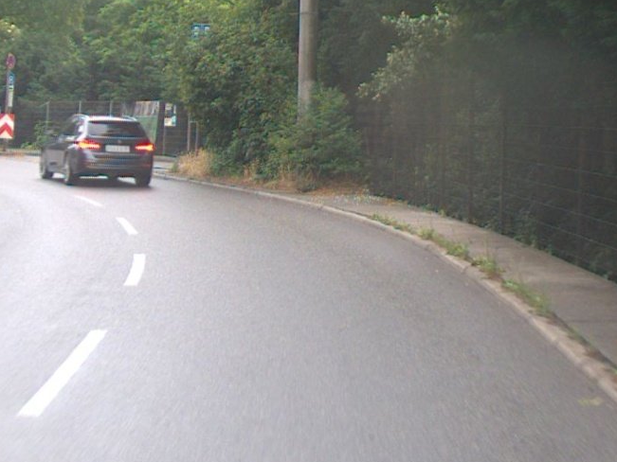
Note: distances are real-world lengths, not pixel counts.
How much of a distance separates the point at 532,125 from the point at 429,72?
7938 mm

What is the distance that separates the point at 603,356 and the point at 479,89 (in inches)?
442

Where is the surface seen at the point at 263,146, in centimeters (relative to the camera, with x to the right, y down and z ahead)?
(-99, -180, 3388)

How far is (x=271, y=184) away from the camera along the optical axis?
30.9 meters

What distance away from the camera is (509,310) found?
12.2m

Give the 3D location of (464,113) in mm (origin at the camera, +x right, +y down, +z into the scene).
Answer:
(2197, -1582, 21377)

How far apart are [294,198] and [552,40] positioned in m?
12.8

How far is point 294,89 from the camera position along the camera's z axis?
31619 millimetres

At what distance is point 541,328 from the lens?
37.1 ft

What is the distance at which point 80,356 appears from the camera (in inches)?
386

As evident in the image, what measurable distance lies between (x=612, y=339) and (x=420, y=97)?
679 inches

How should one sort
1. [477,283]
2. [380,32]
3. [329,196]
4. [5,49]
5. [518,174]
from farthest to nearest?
[5,49]
[380,32]
[329,196]
[518,174]
[477,283]

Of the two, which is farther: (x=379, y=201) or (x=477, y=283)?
(x=379, y=201)

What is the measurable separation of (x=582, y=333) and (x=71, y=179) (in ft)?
74.8

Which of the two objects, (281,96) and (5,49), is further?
(5,49)

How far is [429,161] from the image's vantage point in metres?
23.9

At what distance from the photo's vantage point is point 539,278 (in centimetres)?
1353

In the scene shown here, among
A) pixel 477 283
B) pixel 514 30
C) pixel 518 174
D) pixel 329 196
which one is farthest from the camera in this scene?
pixel 329 196

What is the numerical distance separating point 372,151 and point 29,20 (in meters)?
50.5

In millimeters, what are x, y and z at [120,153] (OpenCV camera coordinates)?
(-3844, -1512, 31553)

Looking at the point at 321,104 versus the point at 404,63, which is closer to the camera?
the point at 404,63

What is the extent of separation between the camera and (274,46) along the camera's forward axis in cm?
3105

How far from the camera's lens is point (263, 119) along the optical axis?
34165 mm
